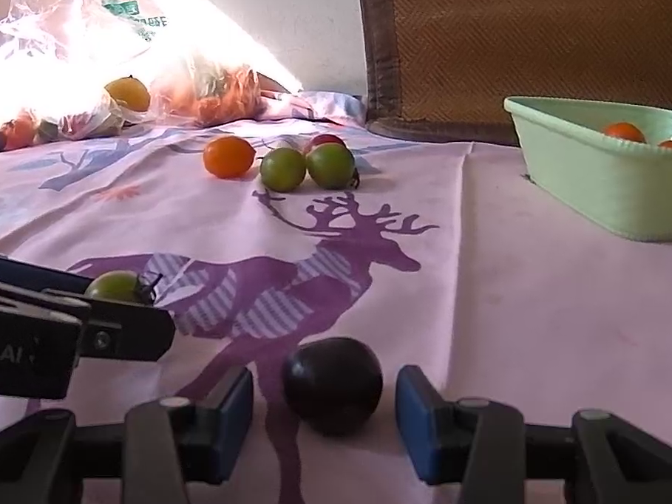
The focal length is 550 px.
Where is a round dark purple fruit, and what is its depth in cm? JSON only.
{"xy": [332, 380], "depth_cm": 13.8}
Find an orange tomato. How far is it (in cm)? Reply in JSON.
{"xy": [229, 156], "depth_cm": 36.0}
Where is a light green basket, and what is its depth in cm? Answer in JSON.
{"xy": [644, 193], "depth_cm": 24.1}
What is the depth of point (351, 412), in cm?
13.9
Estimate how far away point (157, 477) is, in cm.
6.9
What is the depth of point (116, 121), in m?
0.52
